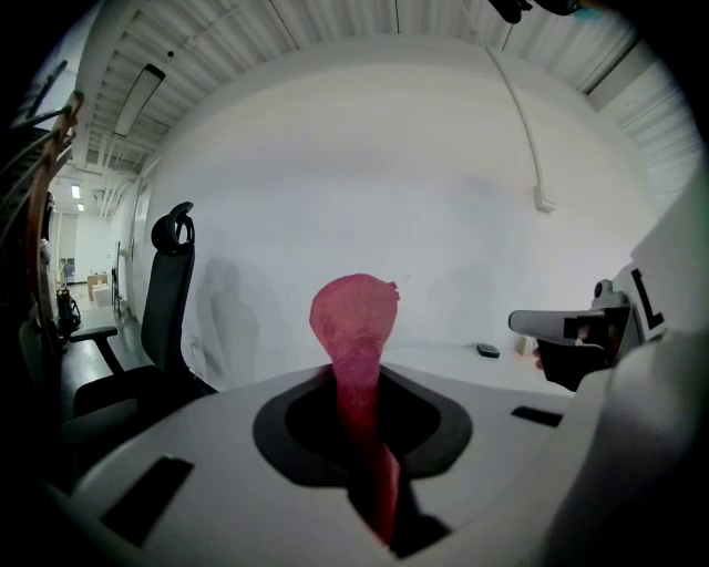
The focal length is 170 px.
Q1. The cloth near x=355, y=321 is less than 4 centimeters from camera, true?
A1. no

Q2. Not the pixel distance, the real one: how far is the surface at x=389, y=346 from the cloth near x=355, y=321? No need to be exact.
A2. 51 centimeters

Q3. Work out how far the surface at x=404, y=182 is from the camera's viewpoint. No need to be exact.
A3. 50 centimeters

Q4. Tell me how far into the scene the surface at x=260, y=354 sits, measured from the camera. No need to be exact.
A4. 66 centimeters

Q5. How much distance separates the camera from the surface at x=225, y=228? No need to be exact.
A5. 66 centimeters

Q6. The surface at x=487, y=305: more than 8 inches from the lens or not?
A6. yes

